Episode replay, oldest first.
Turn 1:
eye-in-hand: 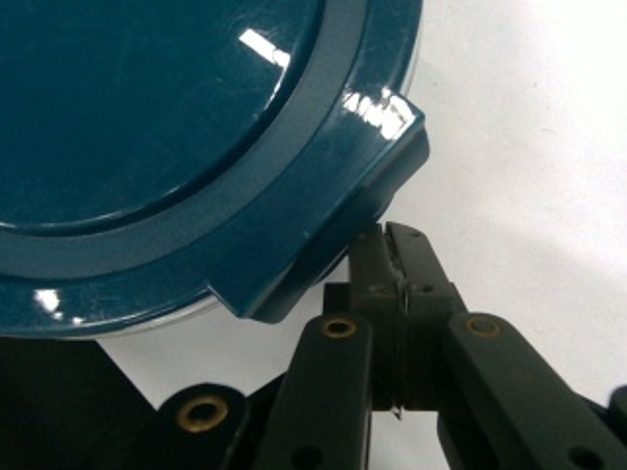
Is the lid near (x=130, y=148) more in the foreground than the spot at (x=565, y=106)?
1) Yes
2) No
1
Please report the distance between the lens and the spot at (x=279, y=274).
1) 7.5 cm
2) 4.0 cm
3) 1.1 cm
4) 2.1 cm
1
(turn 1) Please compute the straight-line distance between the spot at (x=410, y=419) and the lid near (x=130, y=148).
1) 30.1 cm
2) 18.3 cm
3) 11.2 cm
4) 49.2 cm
3
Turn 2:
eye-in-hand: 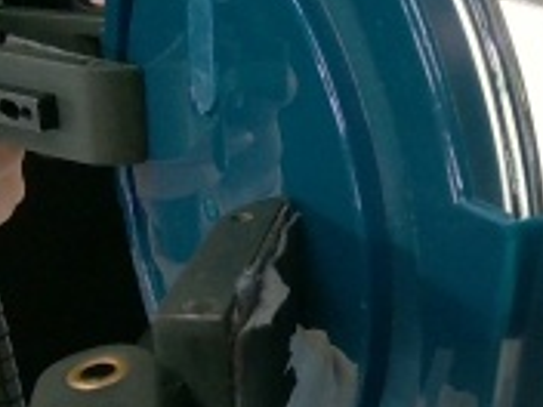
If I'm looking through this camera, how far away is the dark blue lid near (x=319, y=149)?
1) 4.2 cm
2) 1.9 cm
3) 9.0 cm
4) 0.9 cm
3
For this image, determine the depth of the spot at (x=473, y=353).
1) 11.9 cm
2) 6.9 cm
2
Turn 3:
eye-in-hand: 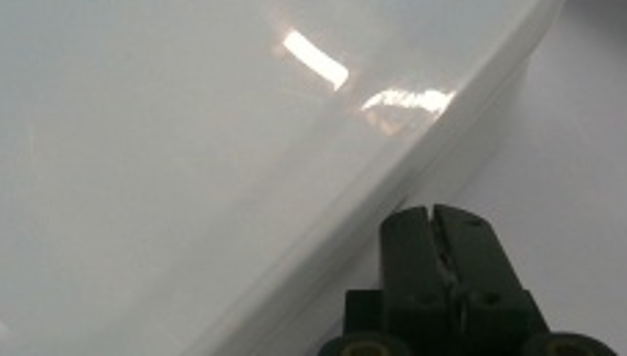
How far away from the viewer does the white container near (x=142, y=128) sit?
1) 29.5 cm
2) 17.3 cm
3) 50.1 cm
2
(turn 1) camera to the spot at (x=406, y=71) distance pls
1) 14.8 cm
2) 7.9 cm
2
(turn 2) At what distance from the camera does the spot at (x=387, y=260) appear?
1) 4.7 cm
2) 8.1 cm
2
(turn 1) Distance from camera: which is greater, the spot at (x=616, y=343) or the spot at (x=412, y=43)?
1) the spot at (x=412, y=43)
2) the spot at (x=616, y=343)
2
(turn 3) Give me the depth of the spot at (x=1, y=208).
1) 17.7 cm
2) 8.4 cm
1
